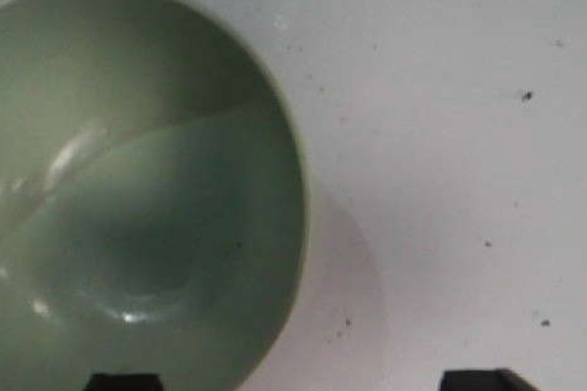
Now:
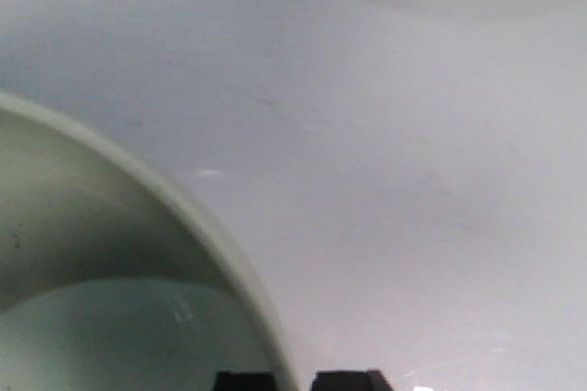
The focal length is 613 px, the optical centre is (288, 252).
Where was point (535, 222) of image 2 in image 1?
[385, 117]
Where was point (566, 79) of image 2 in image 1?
out of view
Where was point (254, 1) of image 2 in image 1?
out of view
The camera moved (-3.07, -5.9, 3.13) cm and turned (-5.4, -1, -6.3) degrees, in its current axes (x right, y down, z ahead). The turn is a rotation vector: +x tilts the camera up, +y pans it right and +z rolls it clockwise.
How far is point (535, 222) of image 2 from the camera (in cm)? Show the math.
In image 1: (385, 117)
Lens distortion: small
Without the rotation = (385, 117) rotated by (5.4, 1, 6.3) degrees = (416, 67)
Parallax in y = 67 - 222 = -155 px
Pixels from centre = 67 - 252 = -185 px
Depth = (focal length × move down - pixels from centre × move ahead) / parallax = (613 × (-5.9) - (-185) × 3.13) / (-155) = (-3616.7 - (-579.05)) / (-155) = -3037.65 / (-155) = 19.6 cm
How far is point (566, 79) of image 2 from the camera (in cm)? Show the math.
In image 1: out of view, so can't triangulate
Depth by eye ≈ 19.2 cm
